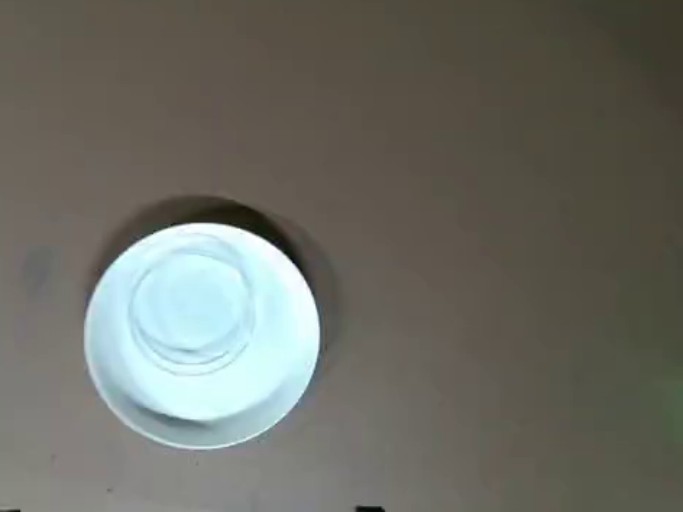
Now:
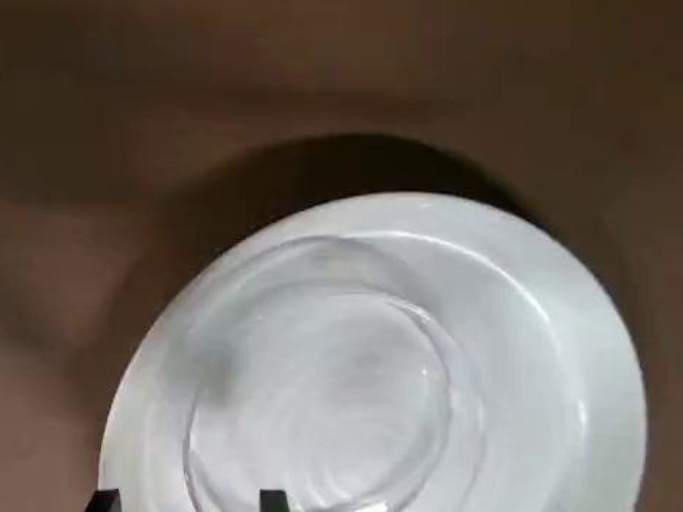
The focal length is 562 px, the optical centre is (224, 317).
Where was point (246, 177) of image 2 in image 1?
[200, 201]
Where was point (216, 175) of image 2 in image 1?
[189, 197]
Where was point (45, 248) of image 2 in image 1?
[116, 209]
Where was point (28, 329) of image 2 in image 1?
[101, 239]
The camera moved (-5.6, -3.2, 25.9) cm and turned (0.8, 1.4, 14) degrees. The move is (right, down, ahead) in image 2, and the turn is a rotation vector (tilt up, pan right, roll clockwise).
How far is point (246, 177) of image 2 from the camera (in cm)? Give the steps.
Match in image 1: (200, 201)
Lens distortion: small
Corrected for the turn = (200, 201) rotated by (-0.8, -1.4, -14) degrees = (160, 220)
Shift in x = 160 - 246 = -86 px
Pixels from centre = 160 - 224 = -64 px
Depth = (focal length * move right - pixels from centre * move ahead) / shift = (562 * (-5.6) - (-64) * 25.9) / (-86) = (-3147.2 - (-1657.6)) / (-86) = -1489.6 / (-86) = 17.3 cm
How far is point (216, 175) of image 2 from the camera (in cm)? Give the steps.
Match in image 1: (189, 197)
Lens distortion: small
Corrected for the turn = (189, 197) rotated by (-0.8, -1.4, -14) degrees = (148, 219)
Shift in x = 148 - 216 = -68 px
Pixels from centre = 148 - 224 = -76 px
Depth = (focal length * move right - pixels from centre * move ahead) / shift = (562 * (-5.6) - (-76) * 25.9) / (-68) = (-3147.2 - (-1968.4)) / (-68) = -1178.8 / (-68) = 17.3 cm
